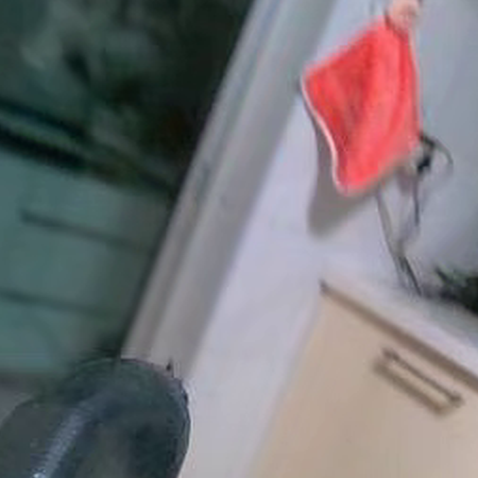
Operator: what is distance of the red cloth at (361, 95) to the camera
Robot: 1192 millimeters.
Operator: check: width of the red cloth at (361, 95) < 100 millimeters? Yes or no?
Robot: no
